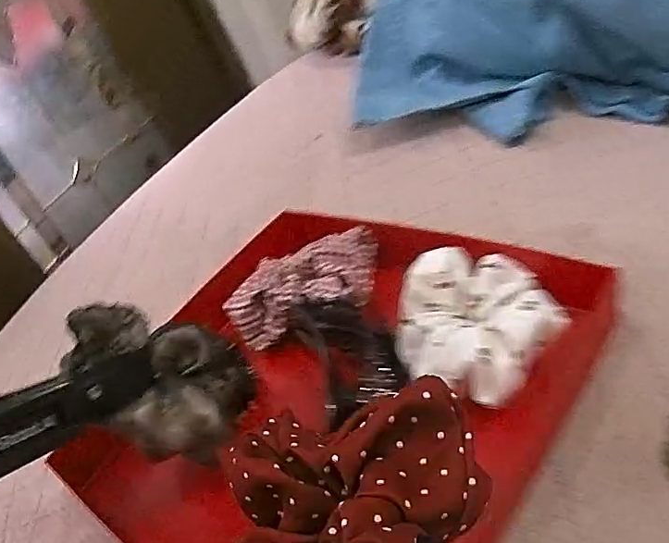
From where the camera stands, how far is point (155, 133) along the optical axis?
42.83 inches

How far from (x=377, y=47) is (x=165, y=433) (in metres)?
0.473

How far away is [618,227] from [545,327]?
0.456ft

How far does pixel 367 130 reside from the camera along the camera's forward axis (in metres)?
0.553

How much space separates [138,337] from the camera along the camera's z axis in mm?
251

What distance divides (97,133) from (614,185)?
92.5 cm

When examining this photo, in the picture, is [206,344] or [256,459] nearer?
[256,459]

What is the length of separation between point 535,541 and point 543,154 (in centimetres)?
31.6

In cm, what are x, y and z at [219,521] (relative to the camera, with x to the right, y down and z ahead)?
(-5.8, 12.0, 25.6)

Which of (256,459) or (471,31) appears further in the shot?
(471,31)

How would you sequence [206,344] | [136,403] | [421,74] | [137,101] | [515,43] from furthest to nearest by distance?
[137,101] > [421,74] > [515,43] > [206,344] > [136,403]

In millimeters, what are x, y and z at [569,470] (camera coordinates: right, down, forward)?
(101, 82, 218)

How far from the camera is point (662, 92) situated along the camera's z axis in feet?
1.410

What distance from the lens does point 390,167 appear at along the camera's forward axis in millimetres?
482

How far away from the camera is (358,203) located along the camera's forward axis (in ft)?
1.487

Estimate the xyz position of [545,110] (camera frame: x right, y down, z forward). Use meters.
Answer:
(0.181, -0.151, 0.469)

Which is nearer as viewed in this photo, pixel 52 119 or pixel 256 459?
pixel 256 459

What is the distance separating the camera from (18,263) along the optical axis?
35.62 inches

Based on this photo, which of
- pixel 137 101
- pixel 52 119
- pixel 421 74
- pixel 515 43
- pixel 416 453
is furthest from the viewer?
pixel 137 101

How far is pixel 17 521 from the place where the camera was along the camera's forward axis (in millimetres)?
314

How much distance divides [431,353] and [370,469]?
0.433 ft

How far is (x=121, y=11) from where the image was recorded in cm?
97.8

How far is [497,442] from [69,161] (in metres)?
0.965
